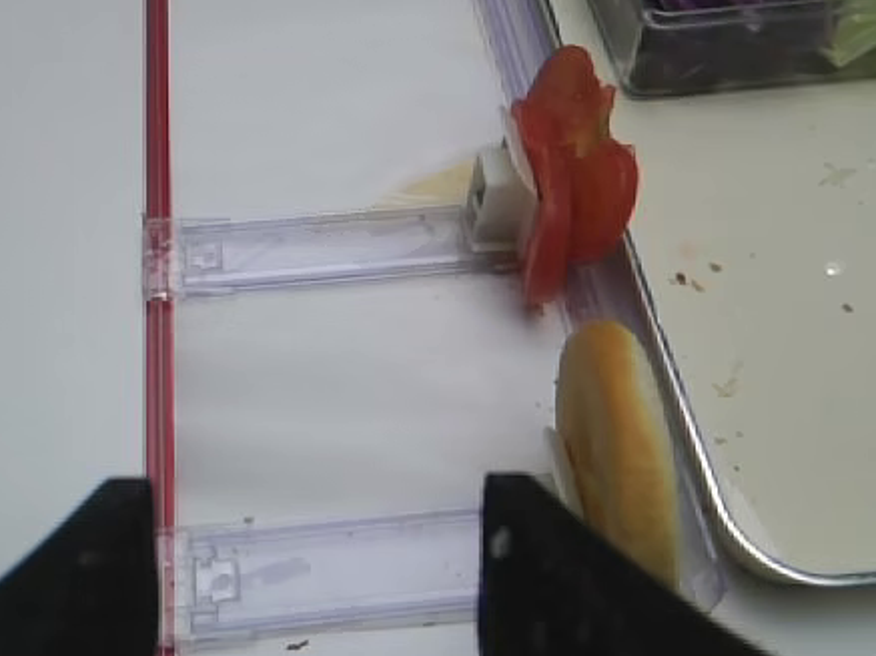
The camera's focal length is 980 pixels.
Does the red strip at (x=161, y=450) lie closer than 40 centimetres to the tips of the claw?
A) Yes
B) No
A)
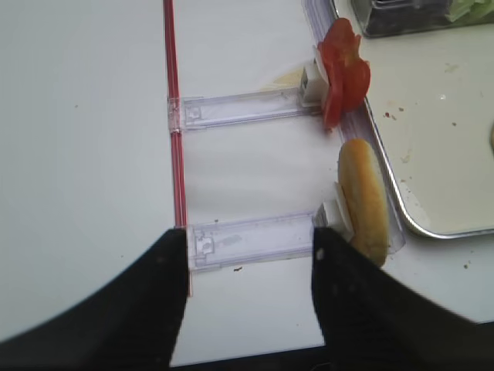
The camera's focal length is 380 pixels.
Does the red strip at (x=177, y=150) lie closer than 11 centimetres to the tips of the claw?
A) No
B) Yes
A)
